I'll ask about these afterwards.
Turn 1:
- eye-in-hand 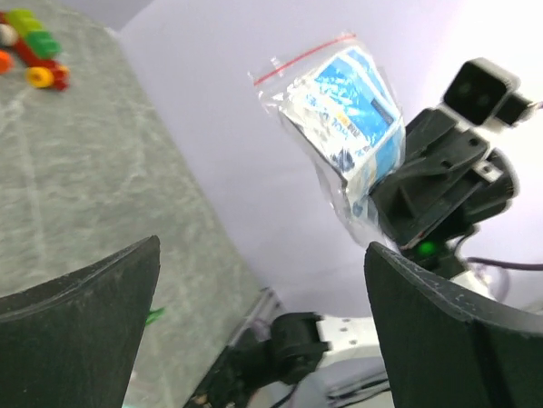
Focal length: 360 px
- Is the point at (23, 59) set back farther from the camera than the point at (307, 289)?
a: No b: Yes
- a
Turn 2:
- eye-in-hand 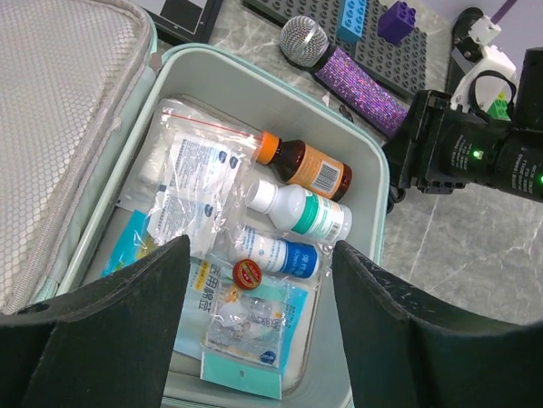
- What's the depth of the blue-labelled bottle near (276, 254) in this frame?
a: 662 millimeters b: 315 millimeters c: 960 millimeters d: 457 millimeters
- b
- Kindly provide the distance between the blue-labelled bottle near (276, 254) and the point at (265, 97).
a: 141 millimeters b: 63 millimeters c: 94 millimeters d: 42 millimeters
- a
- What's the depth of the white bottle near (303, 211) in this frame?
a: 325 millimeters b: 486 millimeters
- a
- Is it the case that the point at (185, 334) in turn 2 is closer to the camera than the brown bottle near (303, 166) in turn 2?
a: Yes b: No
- a
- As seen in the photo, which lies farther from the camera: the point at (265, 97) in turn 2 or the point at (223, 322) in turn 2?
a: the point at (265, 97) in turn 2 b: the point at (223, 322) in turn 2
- a
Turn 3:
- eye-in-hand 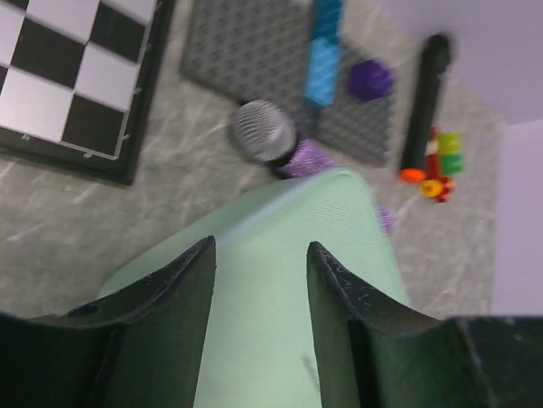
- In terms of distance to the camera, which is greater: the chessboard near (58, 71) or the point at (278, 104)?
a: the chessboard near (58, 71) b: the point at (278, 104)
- b
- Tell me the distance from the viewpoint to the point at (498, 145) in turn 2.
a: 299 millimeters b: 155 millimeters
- a
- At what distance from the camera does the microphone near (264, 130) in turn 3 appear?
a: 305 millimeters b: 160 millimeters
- a
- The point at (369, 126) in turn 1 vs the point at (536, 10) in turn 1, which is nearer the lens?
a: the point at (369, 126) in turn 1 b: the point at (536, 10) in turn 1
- a
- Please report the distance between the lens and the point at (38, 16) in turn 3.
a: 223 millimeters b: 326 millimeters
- a
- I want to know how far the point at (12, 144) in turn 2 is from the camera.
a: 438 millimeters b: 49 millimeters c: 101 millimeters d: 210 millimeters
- d
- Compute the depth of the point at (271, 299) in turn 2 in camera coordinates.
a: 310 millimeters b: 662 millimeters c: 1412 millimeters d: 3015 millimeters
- a
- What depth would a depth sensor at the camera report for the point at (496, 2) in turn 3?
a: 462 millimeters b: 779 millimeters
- a
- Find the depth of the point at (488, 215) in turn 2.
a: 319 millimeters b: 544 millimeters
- b
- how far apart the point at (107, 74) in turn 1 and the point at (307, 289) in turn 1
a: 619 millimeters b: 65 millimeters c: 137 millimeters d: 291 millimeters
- a
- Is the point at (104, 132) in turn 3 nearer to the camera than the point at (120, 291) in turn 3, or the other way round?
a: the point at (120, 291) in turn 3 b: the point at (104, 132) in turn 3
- a
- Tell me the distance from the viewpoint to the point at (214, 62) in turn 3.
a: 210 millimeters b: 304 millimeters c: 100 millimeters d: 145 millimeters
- b
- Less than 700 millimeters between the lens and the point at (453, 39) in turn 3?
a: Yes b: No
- a
